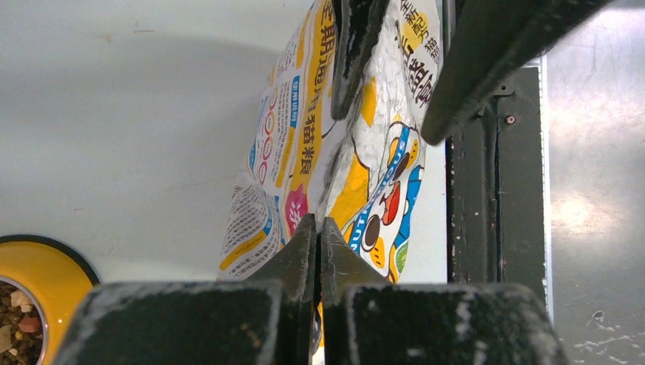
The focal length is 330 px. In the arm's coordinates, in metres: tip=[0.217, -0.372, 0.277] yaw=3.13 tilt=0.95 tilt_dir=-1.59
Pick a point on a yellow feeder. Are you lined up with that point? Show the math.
Yellow feeder: pixel (46, 269)
Where the gripper would land if lowered straight down: (319, 211)
Gap right in the image ≈ -0.317 m
Gap up in the image ≈ -0.066 m
Image right, in the arm's axes = (cos(yaw), sin(yaw)) = (cos(3.13), sin(3.13)) = (-1.000, 0.012)
Image up, in the arm's axes = (-sin(yaw), cos(yaw)) = (-0.012, -1.000)
Move = gap right × image right + gap up × image up = -0.317 × (-1.000, 0.012) + (-0.066) × (-0.012, -1.000) = (0.318, 0.062) m
Target = tip + move = (0.217, -0.372) + (0.318, 0.062) = (0.535, -0.310) m
Distance to move = √(0.318² + 0.062²) = 0.324 m
Lined up (within 0.02 m)? 0.324 ≥ 0.02, so no
